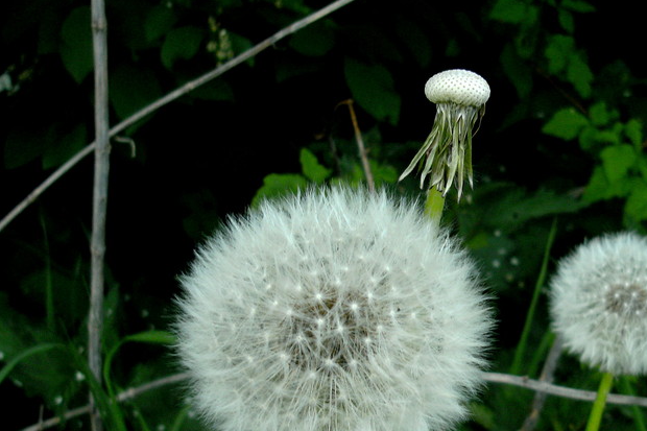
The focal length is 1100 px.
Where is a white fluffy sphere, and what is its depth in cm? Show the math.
Location: (331, 331)
Edge pixels: (177, 346), (487, 315)
Apparent span = sqrt((487 - 177)**2 + (346 - 315)**2) = 312 px
Physical span ~ 5.5 cm
Distance = focal length * physical span / apparent span = 1100 * 5.5 / 312 = 19.4 cm
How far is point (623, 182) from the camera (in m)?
0.340
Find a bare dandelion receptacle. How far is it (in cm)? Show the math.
Location: (451, 130)
Edge pixels: (438, 190), (464, 69)
Apparent span = sqrt((464 - 438)**2 + (190 - 69)**2) = 124 px
Physical span ~ 2.0 cm
Distance = focal length * physical span / apparent span = 1100 * 2.0 / 124 = 17.7 cm
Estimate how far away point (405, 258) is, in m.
0.194
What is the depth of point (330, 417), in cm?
18.8
